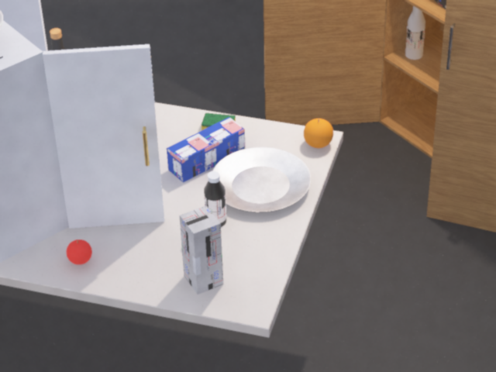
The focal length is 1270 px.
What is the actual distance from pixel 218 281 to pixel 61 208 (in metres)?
0.452

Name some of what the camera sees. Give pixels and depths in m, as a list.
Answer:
- bottle [215, 197]: 3.132 m

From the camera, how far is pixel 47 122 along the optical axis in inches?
117.65

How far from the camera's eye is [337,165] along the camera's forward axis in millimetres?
4430

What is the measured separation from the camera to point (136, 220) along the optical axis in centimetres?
320.7

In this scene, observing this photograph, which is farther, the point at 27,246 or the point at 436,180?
the point at 436,180

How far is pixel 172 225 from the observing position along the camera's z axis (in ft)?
10.525

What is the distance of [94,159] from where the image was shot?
3069 millimetres

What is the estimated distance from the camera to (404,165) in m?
4.421

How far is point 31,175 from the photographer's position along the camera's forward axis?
9.973 feet

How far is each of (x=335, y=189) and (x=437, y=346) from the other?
30.47 inches

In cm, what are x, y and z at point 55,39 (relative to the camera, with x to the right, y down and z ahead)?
(-53.1, -40.3, 348.7)

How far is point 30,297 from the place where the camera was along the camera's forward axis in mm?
3963

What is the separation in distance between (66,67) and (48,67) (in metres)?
0.040

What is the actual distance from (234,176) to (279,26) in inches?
43.62

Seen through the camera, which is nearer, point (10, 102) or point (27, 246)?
point (10, 102)

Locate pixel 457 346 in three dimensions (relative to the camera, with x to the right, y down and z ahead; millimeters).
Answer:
(625, 477, 3769)

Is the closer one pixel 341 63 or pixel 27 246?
pixel 27 246
